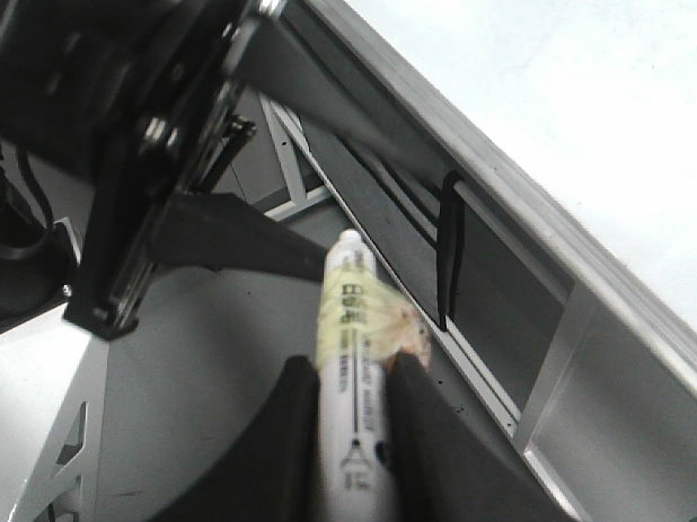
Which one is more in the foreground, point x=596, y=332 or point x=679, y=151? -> Point x=679, y=151 is in front.
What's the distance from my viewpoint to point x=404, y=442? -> I'd say 8.5 centimeters.
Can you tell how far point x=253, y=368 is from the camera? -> About 122.5 centimeters from the camera.
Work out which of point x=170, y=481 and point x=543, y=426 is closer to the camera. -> Point x=543, y=426.
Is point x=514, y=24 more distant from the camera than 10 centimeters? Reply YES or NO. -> YES
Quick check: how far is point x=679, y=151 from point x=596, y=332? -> Approximately 16.2 centimeters.
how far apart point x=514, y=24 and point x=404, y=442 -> Estimated: 29.6 centimeters.
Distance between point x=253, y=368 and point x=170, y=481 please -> 26.9 centimeters or so.
